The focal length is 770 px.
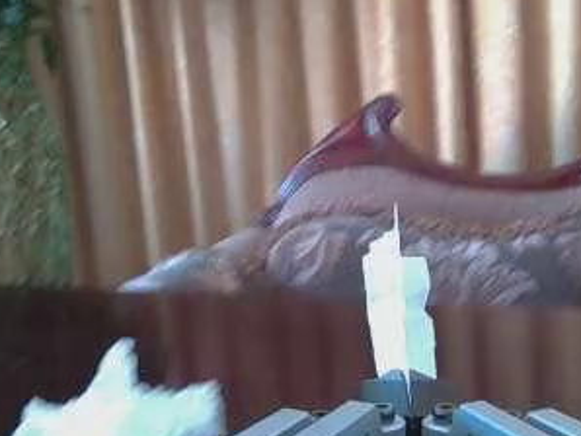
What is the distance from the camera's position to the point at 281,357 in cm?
43.9

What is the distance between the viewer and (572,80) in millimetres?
2018

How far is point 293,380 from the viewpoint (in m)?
0.41

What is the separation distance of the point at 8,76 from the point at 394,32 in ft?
3.44

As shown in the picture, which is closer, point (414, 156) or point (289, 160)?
point (414, 156)

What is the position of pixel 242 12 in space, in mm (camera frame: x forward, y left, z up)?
(2412, 145, 645)

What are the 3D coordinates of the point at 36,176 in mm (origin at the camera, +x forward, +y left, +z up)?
(2058, 657, 110)

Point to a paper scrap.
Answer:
(394, 300)

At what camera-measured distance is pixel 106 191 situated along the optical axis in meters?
2.75

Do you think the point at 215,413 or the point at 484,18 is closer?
the point at 215,413

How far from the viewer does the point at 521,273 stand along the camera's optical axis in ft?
4.49

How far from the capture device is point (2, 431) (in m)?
0.38

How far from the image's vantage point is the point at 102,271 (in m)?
2.79

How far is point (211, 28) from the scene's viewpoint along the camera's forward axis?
2.46 m

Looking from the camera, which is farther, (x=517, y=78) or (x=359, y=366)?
(x=517, y=78)

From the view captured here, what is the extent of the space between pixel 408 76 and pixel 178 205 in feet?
3.00

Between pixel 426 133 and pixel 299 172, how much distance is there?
0.57 meters

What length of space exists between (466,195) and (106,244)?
1576 millimetres
